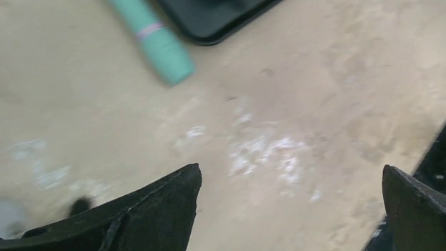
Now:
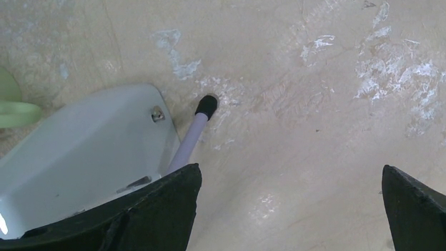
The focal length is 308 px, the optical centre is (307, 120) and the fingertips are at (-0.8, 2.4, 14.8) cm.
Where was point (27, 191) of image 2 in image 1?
out of view
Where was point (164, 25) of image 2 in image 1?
[24, 137]
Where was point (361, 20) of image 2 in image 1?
[225, 110]
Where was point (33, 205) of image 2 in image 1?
out of view
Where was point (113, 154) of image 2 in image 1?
out of view
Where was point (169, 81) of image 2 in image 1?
[31, 192]
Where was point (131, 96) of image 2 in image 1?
out of view
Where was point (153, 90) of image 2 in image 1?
[11, 204]
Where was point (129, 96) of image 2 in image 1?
out of view
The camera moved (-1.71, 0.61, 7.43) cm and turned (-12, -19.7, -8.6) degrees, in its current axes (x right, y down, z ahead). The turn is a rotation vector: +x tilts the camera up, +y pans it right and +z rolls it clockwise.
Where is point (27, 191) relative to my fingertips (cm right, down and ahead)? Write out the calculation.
Match in image 1: out of view, so can't triangulate
Depth by eye ~ 16.9 cm
Right of the camera ~ -15.6 cm
Down from the camera ~ 3.9 cm
From the fingertips = (right, down, depth) - fingertips = (-15.6, 3.9, 16.9) - (-0.8, 2.4, 14.8) = (-14.8, 1.5, 2.1) cm
If I closed now, would that point be between the fingertips? no
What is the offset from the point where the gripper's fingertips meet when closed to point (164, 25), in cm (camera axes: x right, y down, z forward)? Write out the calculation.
Match in image 1: (24, 137)
Lens distortion: small
Without the rotation = (24, 137) rotated by (12, 19.7, 8.6) degrees = (178, 47)
Shift in y = 47 - 25 = 22 px
Pixels from centre = 47 - 120 = -73 px
Depth = (focal length * move down - pixels from centre * move ahead) / shift = (308 * 0.61 - (-73) * 7.43) / 22 = (187.88 - (-542.39)) / 22 = 730.27 / 22 = 33.2 cm
Right of the camera ~ -15.7 cm
Down from the camera ~ -10.4 cm
From the fingertips = (right, down, depth) - fingertips = (-15.7, -10.4, 33.2) - (-0.8, 2.4, 14.8) = (-14.9, -12.8, 18.4) cm
If I closed now, would that point be between the fingertips? no
